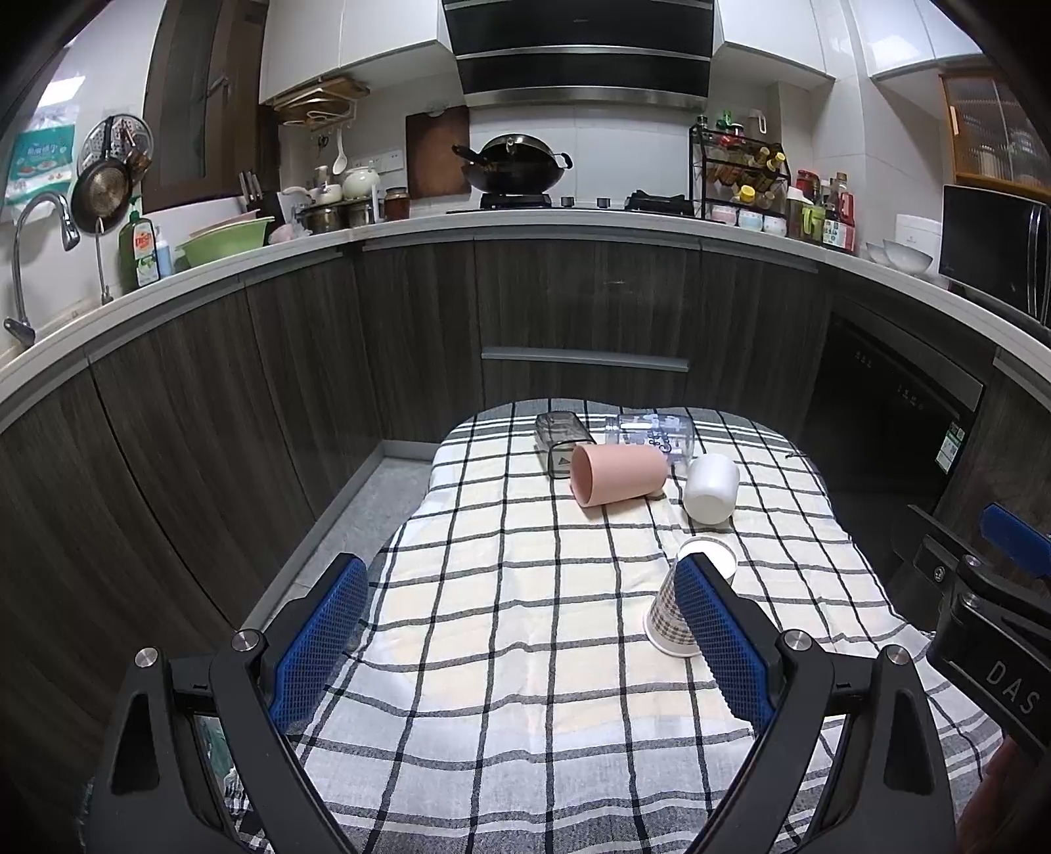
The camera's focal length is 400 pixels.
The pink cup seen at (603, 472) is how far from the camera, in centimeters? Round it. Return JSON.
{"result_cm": 44}
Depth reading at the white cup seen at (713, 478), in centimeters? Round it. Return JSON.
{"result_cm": 42}
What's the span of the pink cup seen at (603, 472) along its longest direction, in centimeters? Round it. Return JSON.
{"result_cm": 12}
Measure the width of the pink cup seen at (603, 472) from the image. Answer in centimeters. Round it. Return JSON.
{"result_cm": 6}
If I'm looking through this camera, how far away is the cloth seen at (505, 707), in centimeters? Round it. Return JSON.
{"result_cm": 27}
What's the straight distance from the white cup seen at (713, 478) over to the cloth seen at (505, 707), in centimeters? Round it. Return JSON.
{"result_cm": 32}
